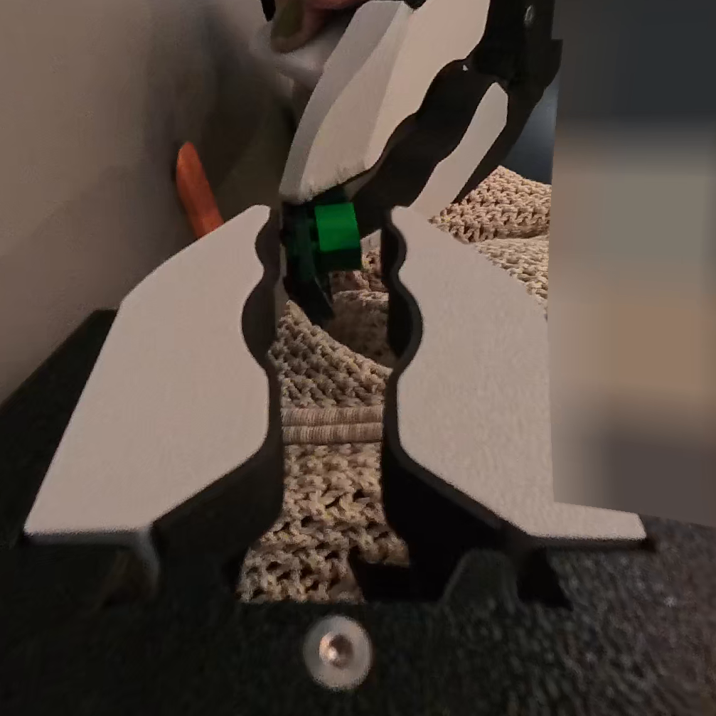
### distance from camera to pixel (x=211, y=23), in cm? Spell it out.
twenty-three centimetres

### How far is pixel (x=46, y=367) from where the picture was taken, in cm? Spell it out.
eight centimetres

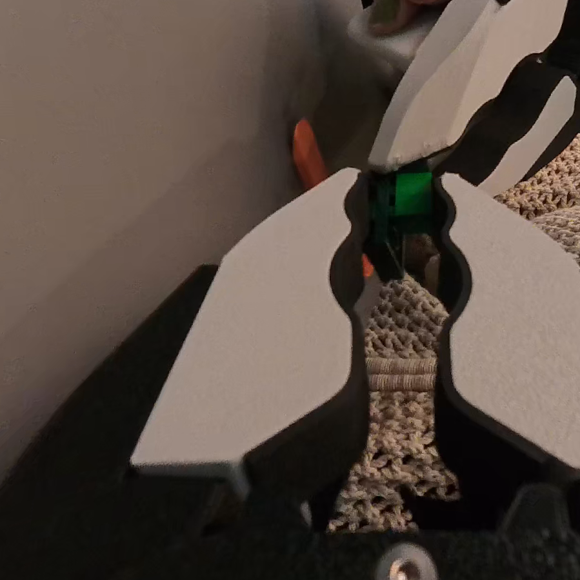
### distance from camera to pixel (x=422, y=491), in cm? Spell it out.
twenty centimetres

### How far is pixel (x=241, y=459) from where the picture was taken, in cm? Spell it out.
seven centimetres

